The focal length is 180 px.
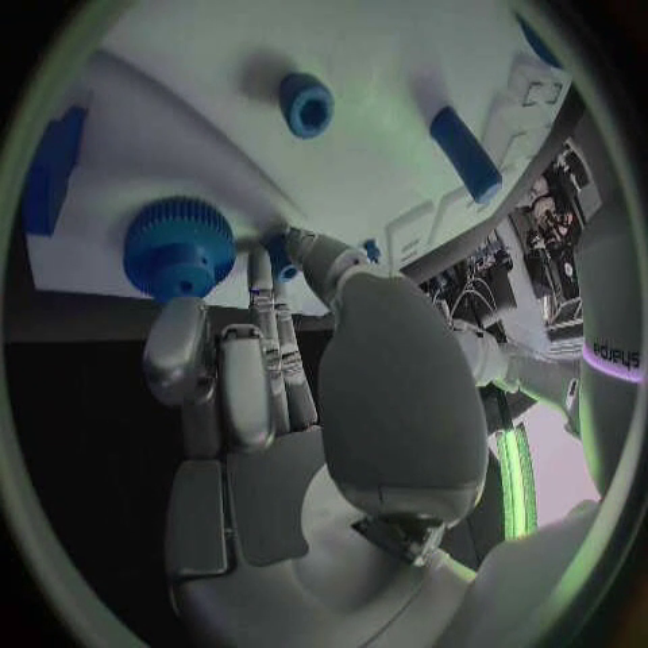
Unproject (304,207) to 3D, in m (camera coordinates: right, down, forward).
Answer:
(-0.009, -0.058, 0.104)

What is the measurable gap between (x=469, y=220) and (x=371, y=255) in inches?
7.74

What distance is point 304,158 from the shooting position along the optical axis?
73 mm

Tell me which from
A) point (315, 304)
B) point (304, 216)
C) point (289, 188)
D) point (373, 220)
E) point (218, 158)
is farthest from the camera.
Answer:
point (315, 304)

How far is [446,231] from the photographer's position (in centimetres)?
21.7

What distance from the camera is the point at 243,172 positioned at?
68 millimetres

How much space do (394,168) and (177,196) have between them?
0.121 metres

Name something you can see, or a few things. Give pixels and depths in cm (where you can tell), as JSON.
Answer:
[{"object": "longer blue peg", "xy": [465, 150]}, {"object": "short blue cylinder", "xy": [307, 104]}, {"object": "blue gear", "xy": [178, 245], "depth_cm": 6.5}]

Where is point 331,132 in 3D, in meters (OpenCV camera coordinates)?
(0.006, -0.069, 0.065)

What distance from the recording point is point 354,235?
0.156m

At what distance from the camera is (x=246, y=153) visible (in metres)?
0.060

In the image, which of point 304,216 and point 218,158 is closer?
point 218,158

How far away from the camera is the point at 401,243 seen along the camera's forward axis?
193 mm

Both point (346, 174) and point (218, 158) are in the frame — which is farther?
point (346, 174)

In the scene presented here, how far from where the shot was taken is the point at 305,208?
4.16 inches

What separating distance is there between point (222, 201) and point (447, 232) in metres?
0.293

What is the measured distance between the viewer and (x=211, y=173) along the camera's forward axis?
0.061 m

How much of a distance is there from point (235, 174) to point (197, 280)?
0.045m
